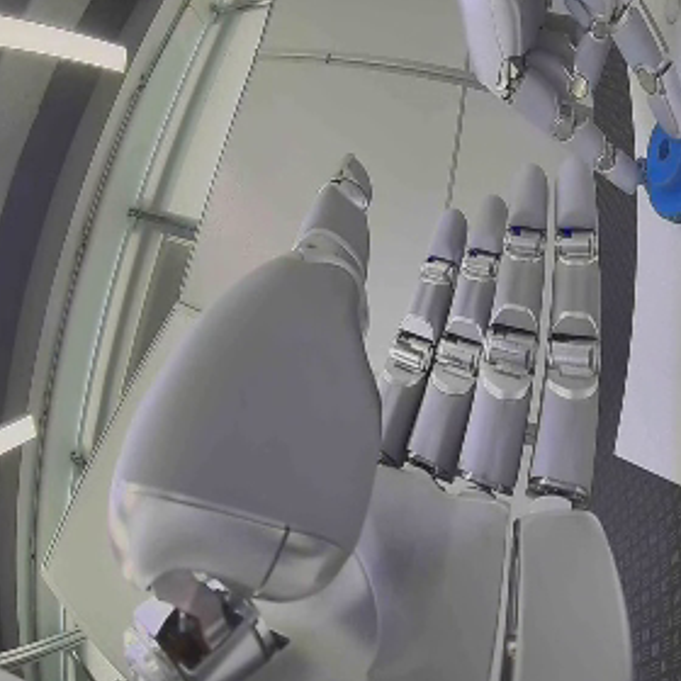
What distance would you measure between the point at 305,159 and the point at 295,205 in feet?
0.475

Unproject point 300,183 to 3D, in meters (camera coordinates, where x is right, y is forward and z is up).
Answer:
(-0.143, 1.094, 0.442)

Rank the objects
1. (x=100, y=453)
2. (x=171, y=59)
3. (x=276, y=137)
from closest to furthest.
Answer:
(x=100, y=453) → (x=276, y=137) → (x=171, y=59)

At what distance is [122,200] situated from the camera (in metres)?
1.655

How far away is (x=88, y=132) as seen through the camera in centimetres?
135.2

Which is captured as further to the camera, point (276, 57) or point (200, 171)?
point (200, 171)

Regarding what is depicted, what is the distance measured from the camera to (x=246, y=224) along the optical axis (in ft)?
3.758

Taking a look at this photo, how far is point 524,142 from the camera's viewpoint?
0.892 meters

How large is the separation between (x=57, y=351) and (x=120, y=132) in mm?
1098

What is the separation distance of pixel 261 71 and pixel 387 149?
645 millimetres

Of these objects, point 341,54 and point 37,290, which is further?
point 37,290

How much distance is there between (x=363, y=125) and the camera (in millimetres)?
1036

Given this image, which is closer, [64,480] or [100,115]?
[100,115]

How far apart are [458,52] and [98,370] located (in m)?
2.375

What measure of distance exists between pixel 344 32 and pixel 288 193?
59.1cm

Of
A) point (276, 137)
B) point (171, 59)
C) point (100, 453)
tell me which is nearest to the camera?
point (100, 453)

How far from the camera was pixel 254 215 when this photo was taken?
1140 millimetres

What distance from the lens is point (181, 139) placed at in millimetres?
1719

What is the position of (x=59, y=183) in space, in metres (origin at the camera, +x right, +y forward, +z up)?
(-1.630, 1.378, 0.659)

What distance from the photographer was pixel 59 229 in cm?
134.7

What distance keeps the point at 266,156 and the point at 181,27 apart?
53.58 inches

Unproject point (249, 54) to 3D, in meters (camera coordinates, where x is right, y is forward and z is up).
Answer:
(-0.552, 1.595, 1.351)

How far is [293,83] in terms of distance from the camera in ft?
3.654
